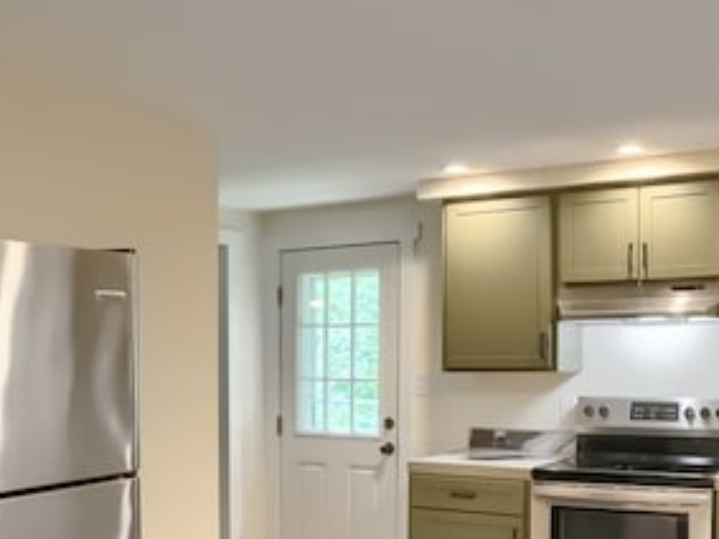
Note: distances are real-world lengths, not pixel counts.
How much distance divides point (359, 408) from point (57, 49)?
2920 mm

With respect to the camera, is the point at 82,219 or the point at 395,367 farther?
the point at 395,367

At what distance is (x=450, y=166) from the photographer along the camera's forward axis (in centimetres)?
431

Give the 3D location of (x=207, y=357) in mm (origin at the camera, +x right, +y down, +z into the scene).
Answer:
(-560, 335, 3499)

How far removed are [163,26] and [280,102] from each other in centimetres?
74

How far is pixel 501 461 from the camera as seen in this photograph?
4114mm

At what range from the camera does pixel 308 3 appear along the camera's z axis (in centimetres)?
233

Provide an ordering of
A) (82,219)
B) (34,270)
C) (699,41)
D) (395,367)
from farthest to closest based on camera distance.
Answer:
(395,367), (82,219), (699,41), (34,270)

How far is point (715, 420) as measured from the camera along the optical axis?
396 cm

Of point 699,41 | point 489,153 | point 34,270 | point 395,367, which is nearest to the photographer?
point 34,270

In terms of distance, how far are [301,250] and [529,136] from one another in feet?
6.96

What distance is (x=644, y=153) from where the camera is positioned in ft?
12.9

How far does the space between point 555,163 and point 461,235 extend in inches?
24.1

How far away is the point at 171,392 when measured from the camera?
3334 mm

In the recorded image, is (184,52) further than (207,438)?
No

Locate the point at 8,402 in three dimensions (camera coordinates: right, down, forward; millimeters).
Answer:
(-738, 290, 2035)

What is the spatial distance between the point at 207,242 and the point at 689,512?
2.15 meters

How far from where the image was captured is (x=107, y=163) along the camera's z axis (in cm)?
320

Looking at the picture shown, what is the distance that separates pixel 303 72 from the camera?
2882mm

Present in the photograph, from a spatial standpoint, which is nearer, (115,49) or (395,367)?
(115,49)

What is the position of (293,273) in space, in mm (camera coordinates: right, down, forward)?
(-372, 33, 5484)

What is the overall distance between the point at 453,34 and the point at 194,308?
1510 mm

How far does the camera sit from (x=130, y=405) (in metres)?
2.33
